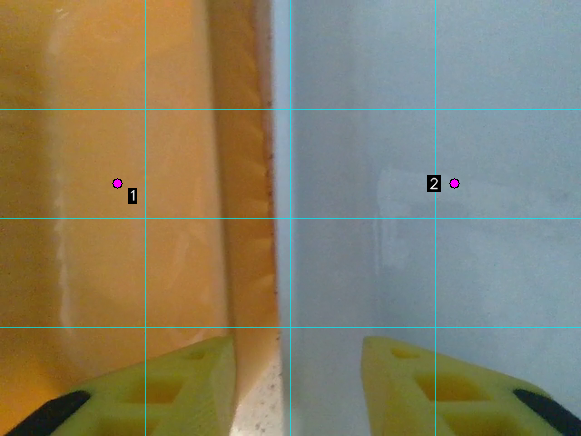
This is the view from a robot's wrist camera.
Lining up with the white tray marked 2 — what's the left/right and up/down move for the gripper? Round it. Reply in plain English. Needs 6cm right and 2cm up to point at the white tray marked 2.
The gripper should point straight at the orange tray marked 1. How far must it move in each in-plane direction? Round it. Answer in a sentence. I'd say 10cm left and 1cm up.
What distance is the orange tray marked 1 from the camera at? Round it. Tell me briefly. About 19cm from the camera.
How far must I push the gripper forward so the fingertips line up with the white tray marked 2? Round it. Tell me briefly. Still 6cm.
